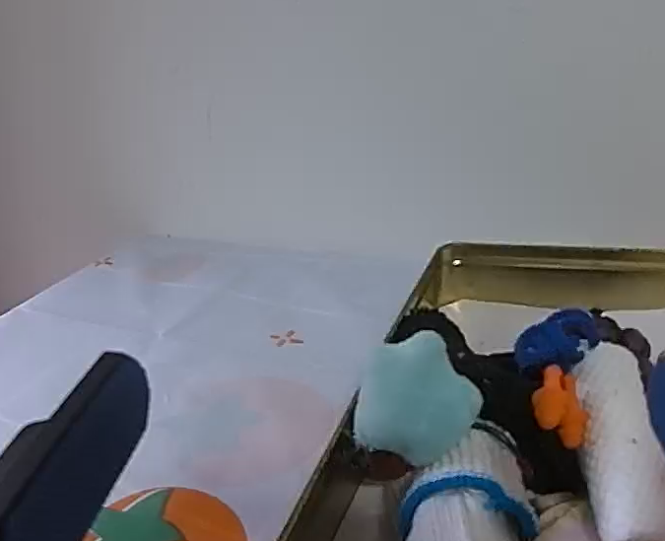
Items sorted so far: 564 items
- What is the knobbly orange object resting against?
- A white textured item in the tray
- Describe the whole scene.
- A gold-coloured metal tray holds a jumble of soft-looking items in white, black, blue and teal, along with a small orange piece. It sits on a pale printed covering in front of a plain wall. A dark gripper finger shows at the lower left.
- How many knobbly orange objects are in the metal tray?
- There is one knobbly orange object in the tray.
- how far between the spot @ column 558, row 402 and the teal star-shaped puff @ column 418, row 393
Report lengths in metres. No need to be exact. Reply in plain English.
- That's roughly 0.04 m.
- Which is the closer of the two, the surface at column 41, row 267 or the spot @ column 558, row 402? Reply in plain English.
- It's the spot @ column 558, row 402.
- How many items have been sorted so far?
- 564 items
